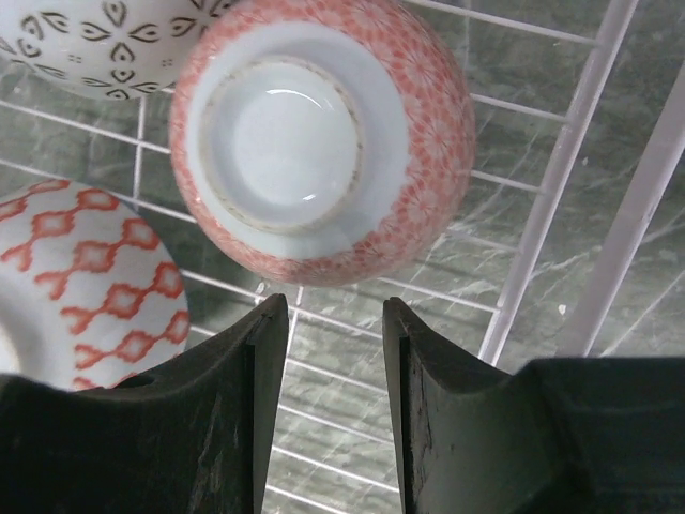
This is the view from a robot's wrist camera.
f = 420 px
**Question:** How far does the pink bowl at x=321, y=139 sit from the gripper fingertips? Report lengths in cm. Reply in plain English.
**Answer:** The fingertips are 5.9 cm from the pink bowl at x=321, y=139.

